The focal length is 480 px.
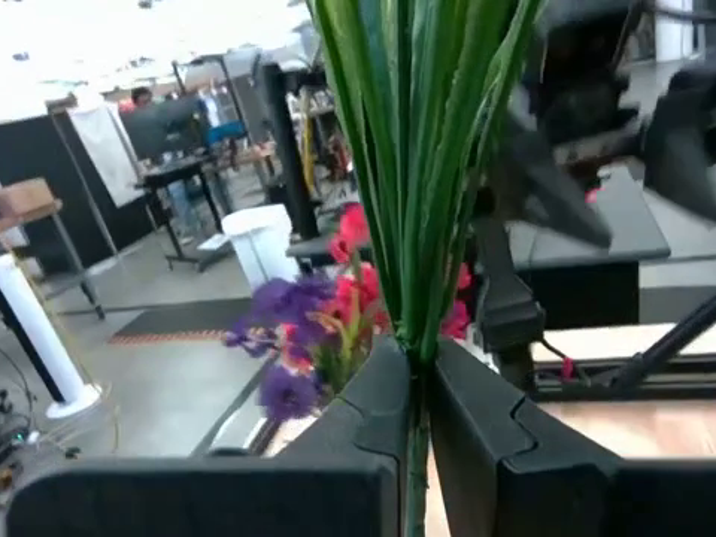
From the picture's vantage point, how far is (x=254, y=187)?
4791mm

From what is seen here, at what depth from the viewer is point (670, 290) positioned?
7.550ft

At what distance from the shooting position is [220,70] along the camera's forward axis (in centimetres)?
464.5

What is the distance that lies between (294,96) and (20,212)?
131.89 inches

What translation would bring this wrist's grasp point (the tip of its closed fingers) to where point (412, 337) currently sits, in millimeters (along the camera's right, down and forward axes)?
(-2, -5, -8)

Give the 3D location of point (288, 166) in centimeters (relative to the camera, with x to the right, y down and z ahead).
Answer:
(-15.8, -23.4, 111.6)

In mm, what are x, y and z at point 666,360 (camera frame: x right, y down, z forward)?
(383, 114, 583)

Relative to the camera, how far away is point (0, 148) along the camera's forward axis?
13.156ft

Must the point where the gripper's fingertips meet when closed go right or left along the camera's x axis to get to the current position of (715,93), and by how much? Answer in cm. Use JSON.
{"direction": "right", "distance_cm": 18.1}

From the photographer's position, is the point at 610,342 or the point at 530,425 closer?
the point at 530,425

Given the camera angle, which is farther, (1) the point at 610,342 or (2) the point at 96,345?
(2) the point at 96,345

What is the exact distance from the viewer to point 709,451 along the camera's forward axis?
20.56 inches

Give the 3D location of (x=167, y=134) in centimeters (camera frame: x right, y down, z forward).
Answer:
(-166.2, -116.9, 427.9)

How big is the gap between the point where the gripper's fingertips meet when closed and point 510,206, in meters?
0.191

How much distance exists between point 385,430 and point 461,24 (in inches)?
2.67

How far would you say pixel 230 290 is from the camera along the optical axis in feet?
13.110

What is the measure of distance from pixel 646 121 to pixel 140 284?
500.4 centimetres

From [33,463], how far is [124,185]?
3016 mm

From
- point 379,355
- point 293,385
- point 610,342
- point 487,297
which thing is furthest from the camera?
point 610,342

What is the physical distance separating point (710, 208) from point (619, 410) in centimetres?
47.5

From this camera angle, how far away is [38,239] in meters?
3.957

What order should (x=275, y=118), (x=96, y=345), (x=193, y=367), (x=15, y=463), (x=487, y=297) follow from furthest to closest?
(x=96, y=345), (x=193, y=367), (x=15, y=463), (x=275, y=118), (x=487, y=297)

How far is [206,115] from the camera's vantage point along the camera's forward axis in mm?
4360

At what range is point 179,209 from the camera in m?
4.920

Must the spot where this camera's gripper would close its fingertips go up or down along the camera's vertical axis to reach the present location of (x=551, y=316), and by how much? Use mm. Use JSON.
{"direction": "down", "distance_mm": 77}

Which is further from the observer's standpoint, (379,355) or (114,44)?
(114,44)

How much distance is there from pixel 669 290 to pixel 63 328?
4.387 metres
